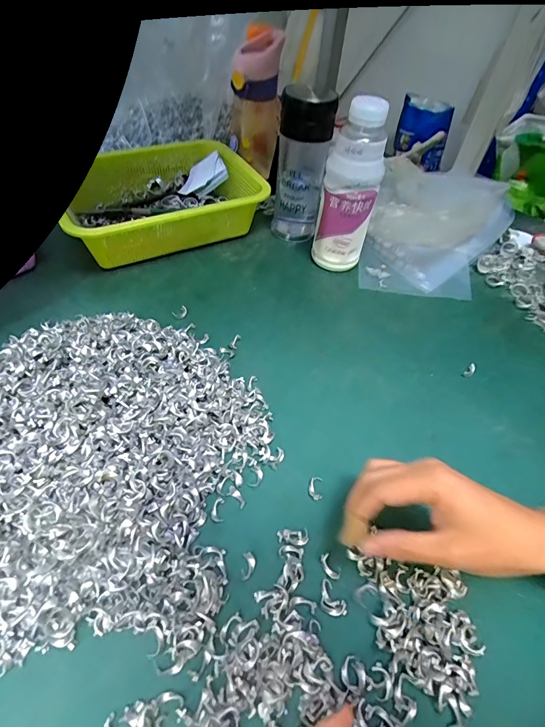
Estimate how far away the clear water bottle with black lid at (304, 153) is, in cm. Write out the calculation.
Opposite edges: (309, 86), (296, 241)
Actual size ≈ 20.8 cm
Apparent size = √((309 − 296)² + (241 − 86)²) = 156 px
Focal length ≈ 390 px
Depth = focal length × actual size / apparent size = 390 × 20.8 / 156 = 52.0 cm
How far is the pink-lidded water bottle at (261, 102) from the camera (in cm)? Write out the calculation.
Opposite edges: (269, 25), (259, 174)
Actual size ≈ 23.3 cm
Apparent size = √((269 − 259)² + (174 − 25)²) = 149 px
Depth = focal length × actual size / apparent size = 390 × 23.3 / 149 = 61.0 cm
